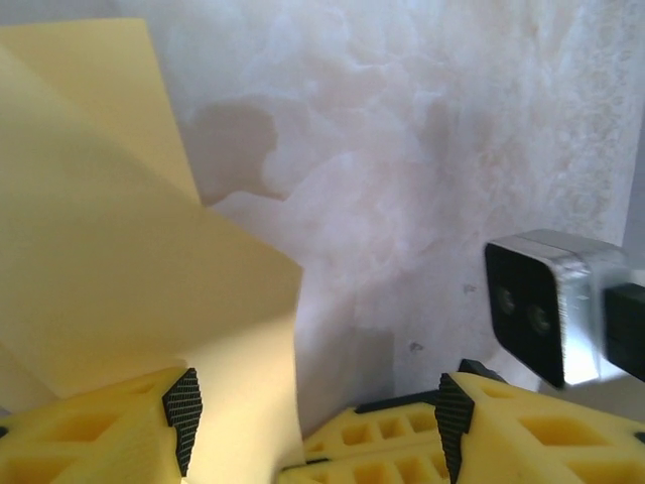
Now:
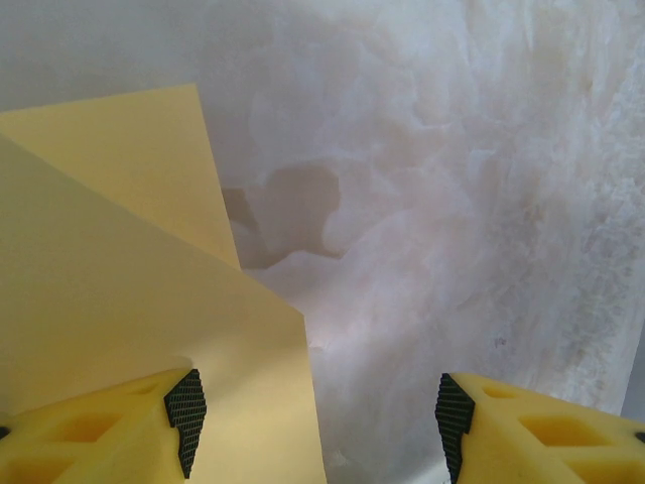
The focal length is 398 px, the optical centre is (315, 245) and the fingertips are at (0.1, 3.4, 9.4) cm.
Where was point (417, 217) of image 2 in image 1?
[364, 158]
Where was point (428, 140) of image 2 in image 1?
[367, 80]
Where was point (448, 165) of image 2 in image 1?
[392, 106]
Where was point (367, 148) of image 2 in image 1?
[301, 87]
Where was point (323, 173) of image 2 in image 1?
[255, 112]
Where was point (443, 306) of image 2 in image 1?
[404, 251]
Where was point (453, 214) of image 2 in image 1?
[403, 156]
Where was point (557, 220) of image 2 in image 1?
[516, 166]
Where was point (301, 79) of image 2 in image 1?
[219, 13]
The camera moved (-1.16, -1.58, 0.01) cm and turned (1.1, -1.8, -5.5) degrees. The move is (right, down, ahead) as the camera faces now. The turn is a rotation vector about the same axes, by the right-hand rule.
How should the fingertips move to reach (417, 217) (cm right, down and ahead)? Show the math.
Same point in image 1: (364, 158)
Lens distortion: small
With the camera's turn undone = (364, 158) rotated by (-1.1, 1.8, 5.5) degrees = (384, 171)
Shift in y = 171 - 217 = -46 px
Pixels from centre = 171 - 245 = -74 px
Depth = (focal length * move down - pixels from centre * move ahead) / shift = (398 * (-1.58) - (-74) * 0.01) / (-46) = (-628.84 - (-0.74)) / (-46) = -628.1 / (-46) = 13.7 cm
Right of the camera = (x - centre x) * depth / focal length = (417 - 315) * 13.7 / 398 = 3.5 cm
Down from the camera = (y - centre y) * depth / focal length = (217 - 245) * 13.7 / 398 = -1.0 cm
Offset = (right, down, depth) - fingertips = (3.5, -1.0, 13.7) - (0.1, 3.4, 9.4) = (3.4, -4.4, 4.3) cm
Between the fingers? no
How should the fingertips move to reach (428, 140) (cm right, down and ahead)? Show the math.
Same point in image 1: (367, 80)
Lens distortion: small
With the camera's turn undone = (367, 80) rotated by (-1.1, 1.8, 5.5) degrees = (395, 94)
Shift in y = 94 - 140 = -46 px
Pixels from centre = 94 - 245 = -151 px
Depth = (focal length * move down - pixels from centre * move ahead) / shift = (398 * (-1.58) - (-151) * 0.01) / (-46) = (-628.84 - (-1.51)) / (-46) = -627.33 / (-46) = 13.6 cm
Right of the camera = (x - centre x) * depth / focal length = (428 - 315) * 13.6 / 398 = 3.9 cm
Down from the camera = (y - centre y) * depth / focal length = (140 - 245) * 13.6 / 398 = -3.6 cm
Offset = (right, down, depth) - fingertips = (3.9, -3.6, 13.6) - (0.1, 3.4, 9.4) = (3.8, -7.0, 4.2) cm
Between the fingers? no
